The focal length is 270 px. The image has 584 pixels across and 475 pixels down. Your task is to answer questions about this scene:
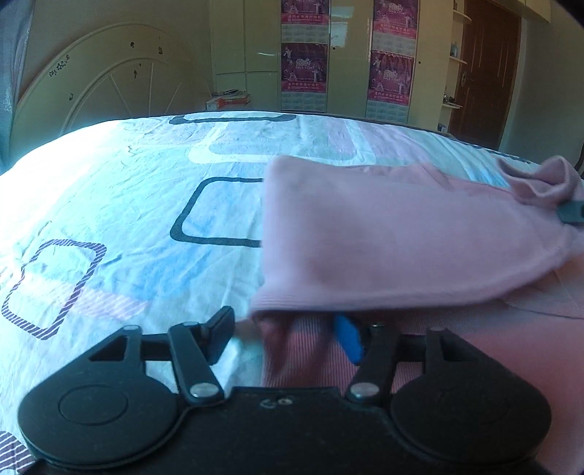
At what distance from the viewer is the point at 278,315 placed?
0.148 m

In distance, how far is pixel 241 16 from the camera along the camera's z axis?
164.2 cm

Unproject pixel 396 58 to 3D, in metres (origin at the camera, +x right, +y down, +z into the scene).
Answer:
(0.946, -1.622, 1.775)

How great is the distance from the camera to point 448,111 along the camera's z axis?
224.7 centimetres

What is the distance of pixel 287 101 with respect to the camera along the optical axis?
7.061 ft

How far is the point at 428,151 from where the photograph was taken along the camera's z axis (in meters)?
0.376

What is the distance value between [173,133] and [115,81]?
0.900 m

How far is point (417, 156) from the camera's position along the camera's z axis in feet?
1.165

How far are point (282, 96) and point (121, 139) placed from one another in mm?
2077

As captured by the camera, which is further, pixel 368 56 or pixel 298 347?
pixel 368 56

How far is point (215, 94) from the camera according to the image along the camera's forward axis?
2.046m

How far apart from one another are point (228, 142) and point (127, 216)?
191 mm

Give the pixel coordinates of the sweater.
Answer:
(402, 238)

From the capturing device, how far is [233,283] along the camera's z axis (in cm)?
18.7

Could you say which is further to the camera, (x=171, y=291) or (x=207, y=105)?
(x=207, y=105)

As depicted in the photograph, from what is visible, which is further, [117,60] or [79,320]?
[117,60]

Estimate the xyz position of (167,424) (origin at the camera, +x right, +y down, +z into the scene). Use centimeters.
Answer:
(-2.5, 3.8, 4.5)

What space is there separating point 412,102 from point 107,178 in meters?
2.528
